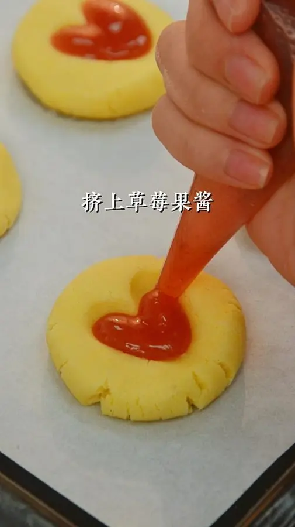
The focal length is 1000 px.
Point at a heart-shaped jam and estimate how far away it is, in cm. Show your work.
Pixel: (148, 328)
Edges: (92, 332), (189, 326)
Apparent span = √((189 − 92)² + (332 − 326)²) = 97 px
Real span ≈ 2.6 cm
Distance from the camera = focal length × real span / apparent span = 1000 × 2.6 / 97 = 26.8 cm
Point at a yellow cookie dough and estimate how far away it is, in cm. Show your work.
Pixel: (138, 373)
Edges: (48, 329), (243, 356)
Apparent span = √((243 − 48)² + (356 − 329)²) = 197 px
Real span ≈ 5.3 cm
Distance from the camera = focal length × real span / apparent span = 1000 × 5.3 / 197 = 26.9 cm
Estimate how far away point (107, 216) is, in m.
0.317
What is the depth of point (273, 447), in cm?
26.2
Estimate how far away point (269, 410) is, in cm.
27.0
